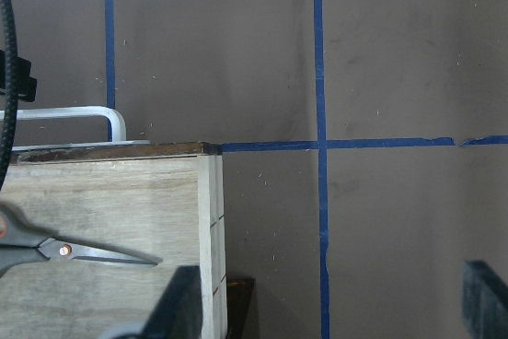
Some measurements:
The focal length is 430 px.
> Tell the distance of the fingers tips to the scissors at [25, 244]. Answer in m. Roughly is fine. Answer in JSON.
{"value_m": 0.32}
